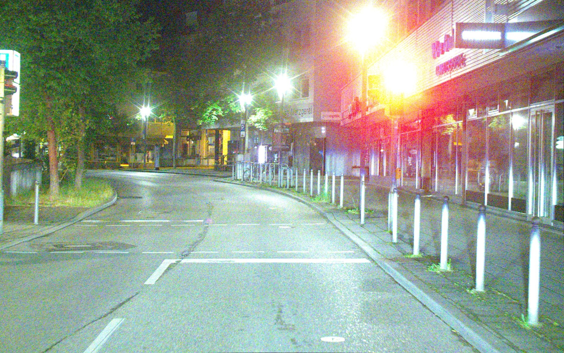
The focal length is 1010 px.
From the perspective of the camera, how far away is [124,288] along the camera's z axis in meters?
11.7

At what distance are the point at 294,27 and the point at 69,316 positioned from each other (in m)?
55.9

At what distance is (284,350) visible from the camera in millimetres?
7935

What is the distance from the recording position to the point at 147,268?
536 inches

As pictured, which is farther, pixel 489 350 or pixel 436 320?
pixel 436 320

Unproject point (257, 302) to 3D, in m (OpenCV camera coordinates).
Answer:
(-0.24, 1.35, 10.56)

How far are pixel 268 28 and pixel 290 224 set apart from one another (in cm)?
3859

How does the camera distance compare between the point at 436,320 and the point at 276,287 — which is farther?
the point at 276,287

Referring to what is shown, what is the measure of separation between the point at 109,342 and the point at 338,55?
53402mm

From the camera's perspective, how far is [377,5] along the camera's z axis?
137ft

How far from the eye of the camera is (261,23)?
6084 cm

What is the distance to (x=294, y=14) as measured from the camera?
6435 cm

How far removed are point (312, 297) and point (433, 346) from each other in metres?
2.88

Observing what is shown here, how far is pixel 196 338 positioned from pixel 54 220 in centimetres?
1460

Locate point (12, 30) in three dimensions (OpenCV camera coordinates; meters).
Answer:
(-6.94, -3.66, 26.07)

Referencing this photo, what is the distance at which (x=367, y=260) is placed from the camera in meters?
14.7

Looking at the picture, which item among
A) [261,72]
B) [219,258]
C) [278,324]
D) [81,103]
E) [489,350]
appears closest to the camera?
[489,350]

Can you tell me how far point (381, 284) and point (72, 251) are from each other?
5927 millimetres

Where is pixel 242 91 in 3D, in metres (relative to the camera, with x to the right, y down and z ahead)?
(-2.23, -4.82, 60.02)

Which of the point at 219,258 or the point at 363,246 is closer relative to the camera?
the point at 219,258

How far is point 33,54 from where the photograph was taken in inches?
1055

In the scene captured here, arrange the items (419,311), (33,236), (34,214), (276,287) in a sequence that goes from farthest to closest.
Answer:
(34,214) > (33,236) > (276,287) > (419,311)

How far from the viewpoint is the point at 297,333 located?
8.77m
